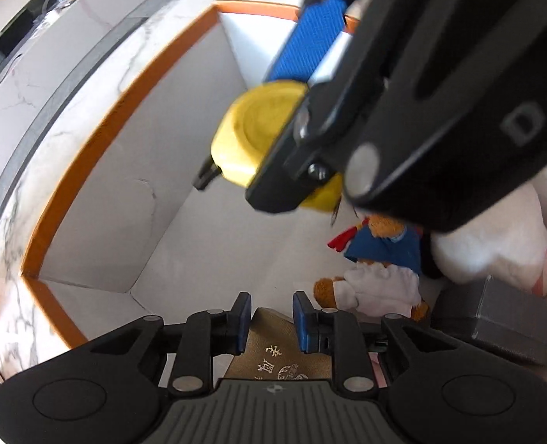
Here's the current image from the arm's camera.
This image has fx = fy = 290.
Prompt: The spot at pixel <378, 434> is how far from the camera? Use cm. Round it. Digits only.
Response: 4

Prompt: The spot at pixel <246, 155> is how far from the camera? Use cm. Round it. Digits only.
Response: 10

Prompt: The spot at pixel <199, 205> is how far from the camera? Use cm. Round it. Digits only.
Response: 23

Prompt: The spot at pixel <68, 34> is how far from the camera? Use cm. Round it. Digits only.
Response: 94

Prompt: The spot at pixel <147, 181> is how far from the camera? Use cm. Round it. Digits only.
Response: 20

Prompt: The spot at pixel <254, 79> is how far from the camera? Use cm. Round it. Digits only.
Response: 22

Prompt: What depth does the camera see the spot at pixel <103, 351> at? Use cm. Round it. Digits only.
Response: 7

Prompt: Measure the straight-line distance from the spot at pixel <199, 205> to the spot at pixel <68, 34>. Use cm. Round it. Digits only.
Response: 152

